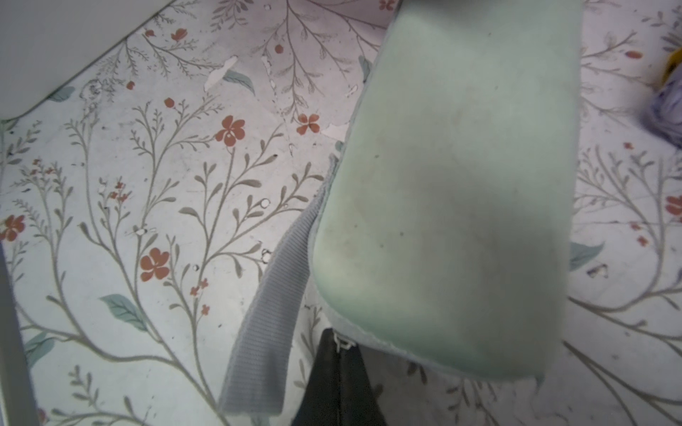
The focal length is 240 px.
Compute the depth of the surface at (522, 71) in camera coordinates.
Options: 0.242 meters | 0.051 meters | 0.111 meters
0.111 meters
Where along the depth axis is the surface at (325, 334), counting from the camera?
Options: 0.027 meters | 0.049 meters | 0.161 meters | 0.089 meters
0.089 meters
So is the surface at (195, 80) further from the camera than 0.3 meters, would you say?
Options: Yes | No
No
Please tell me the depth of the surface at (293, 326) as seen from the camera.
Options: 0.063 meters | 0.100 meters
0.100 meters
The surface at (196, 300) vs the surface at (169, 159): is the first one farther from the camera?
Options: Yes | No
No
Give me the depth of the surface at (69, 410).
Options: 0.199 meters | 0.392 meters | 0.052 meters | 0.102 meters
0.102 meters
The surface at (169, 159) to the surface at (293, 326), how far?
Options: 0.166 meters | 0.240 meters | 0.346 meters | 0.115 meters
0.115 meters
